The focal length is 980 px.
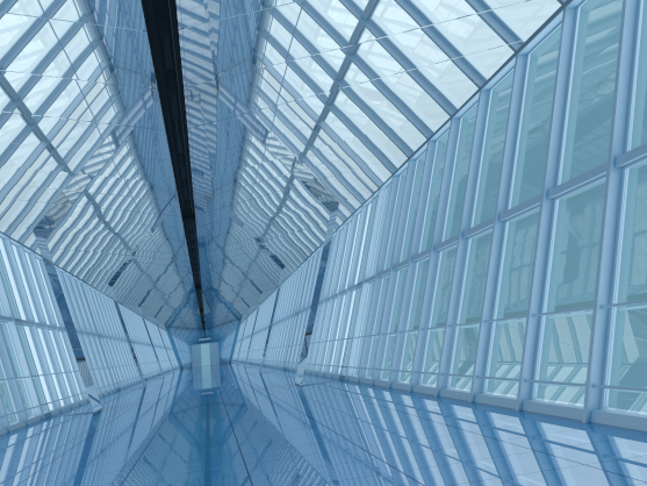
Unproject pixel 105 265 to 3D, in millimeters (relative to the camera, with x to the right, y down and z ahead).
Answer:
(-7134, 591, 34005)

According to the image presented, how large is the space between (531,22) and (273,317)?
33.3 meters

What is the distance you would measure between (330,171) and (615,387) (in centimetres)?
1167

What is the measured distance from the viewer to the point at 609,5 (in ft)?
122

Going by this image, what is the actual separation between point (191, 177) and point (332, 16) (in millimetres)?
7633

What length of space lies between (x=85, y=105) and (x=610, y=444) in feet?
22.2

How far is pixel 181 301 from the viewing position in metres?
53.5

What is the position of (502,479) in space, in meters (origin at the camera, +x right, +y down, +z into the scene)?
(1.10, 1.40, 6.42)

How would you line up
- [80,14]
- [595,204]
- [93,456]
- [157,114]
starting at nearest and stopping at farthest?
[80,14], [157,114], [93,456], [595,204]

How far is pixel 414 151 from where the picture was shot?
20501 millimetres

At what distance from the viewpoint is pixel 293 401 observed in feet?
60.0

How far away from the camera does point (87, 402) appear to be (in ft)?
80.7

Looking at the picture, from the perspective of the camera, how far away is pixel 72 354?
80.9ft

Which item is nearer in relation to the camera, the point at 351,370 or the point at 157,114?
the point at 157,114

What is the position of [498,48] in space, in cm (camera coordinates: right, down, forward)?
(233, -255, 1282)

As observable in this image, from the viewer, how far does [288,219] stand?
26007 millimetres

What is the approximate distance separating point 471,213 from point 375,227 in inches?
396

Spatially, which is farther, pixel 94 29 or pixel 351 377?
pixel 351 377

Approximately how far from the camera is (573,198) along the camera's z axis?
99.6 ft

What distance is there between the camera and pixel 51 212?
21.1 metres

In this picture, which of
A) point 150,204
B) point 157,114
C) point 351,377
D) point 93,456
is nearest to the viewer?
point 157,114

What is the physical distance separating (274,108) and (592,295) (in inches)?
744

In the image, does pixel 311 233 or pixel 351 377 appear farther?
pixel 311 233
